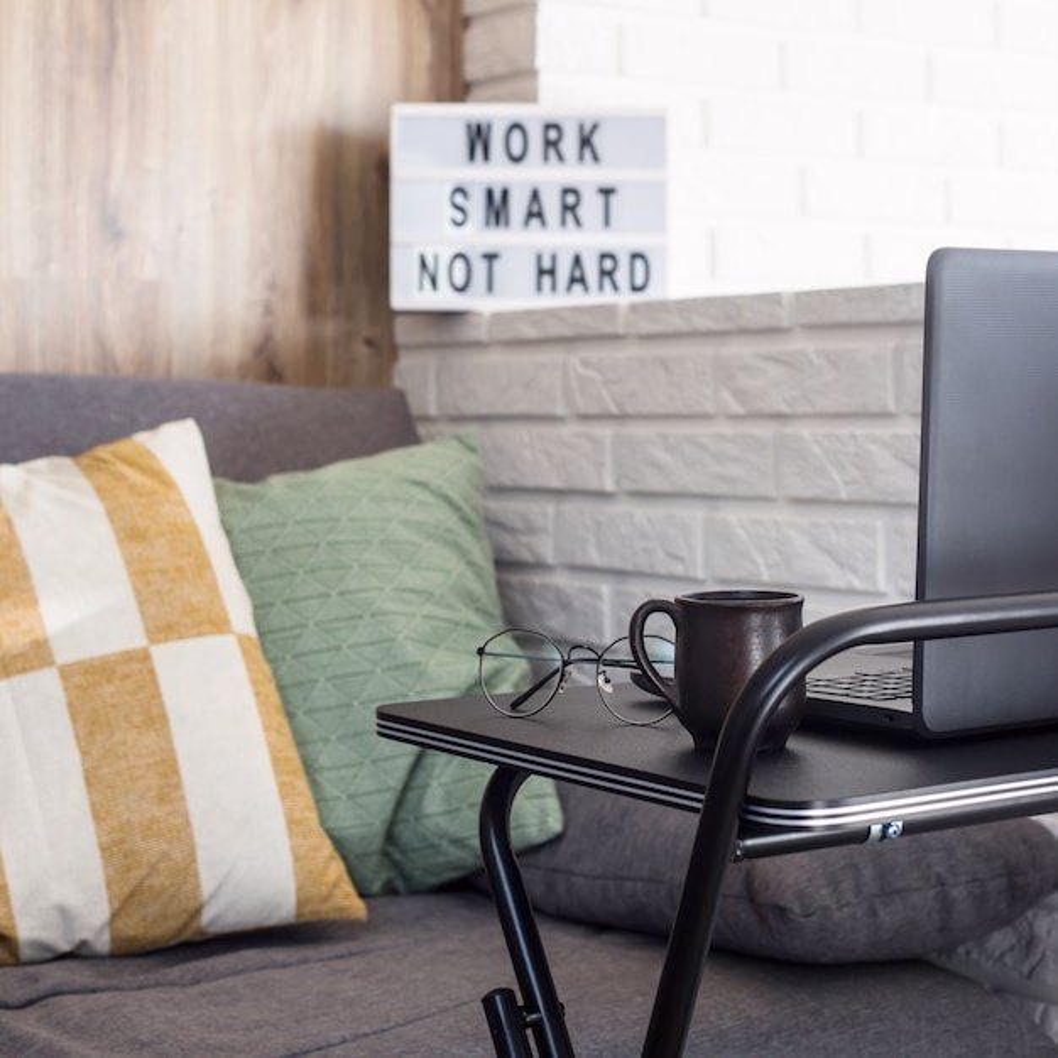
For this image, is the black coffee mug less than 4 feet away from the camera? Yes or no? Answer: No
Please report the distance between the lens and the eyeglasses. Give it in feet. Number only. Answer: 6.2
Depth of the green pillow at (379, 641) from the viewer in feet? Number only. Answer: 7.6
The point at (614, 436) — depth in feet? Number only. Answer: 8.5
From the camera, how far is the lightbox sign in feet? Number only. Answer: 9.0
Would the point at (793, 81) be more than 20 feet from the camera in this shot? Yes or no? Answer: No
Quick one: depth of the point at (303, 607) in feet? Number only. Answer: 7.7
does the point at (127, 864) exceed 13 feet in distance from the camera
Yes or no? Answer: No
